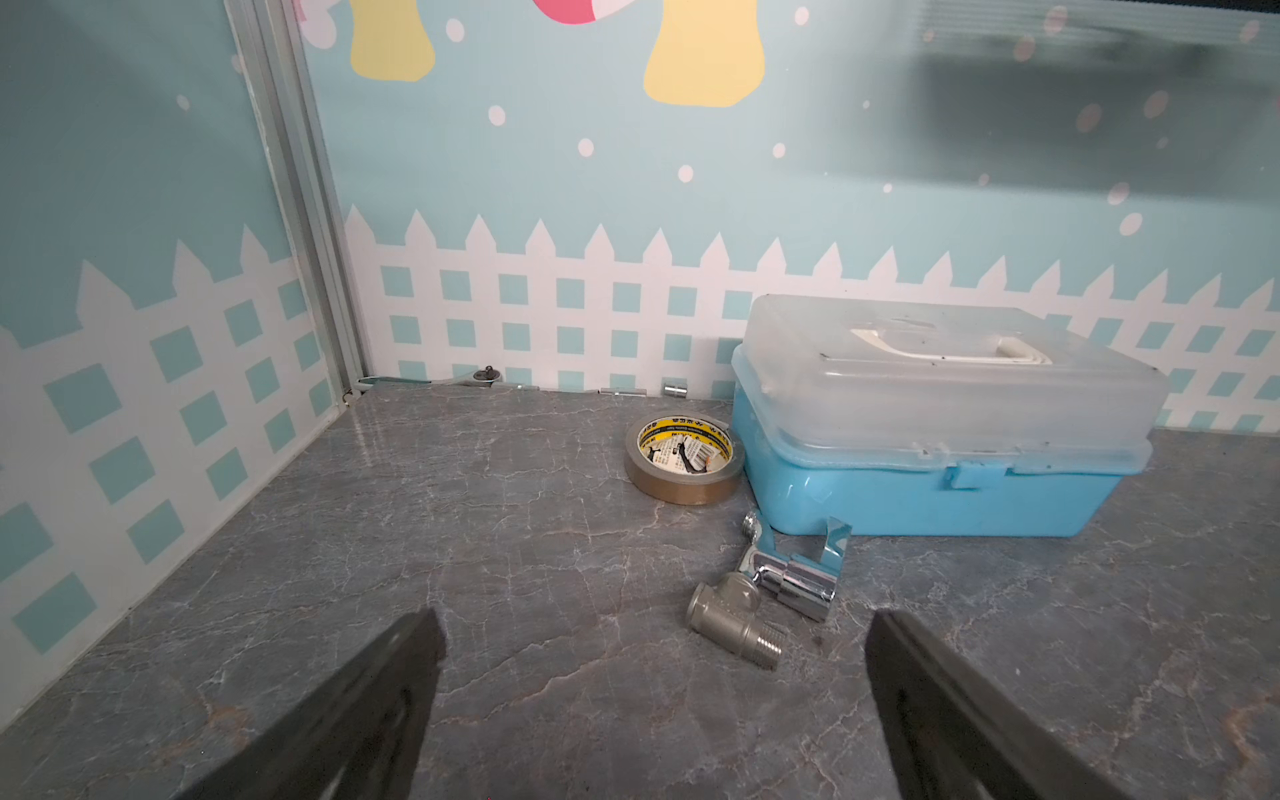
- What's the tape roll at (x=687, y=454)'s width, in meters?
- Roughly 0.095 meters.
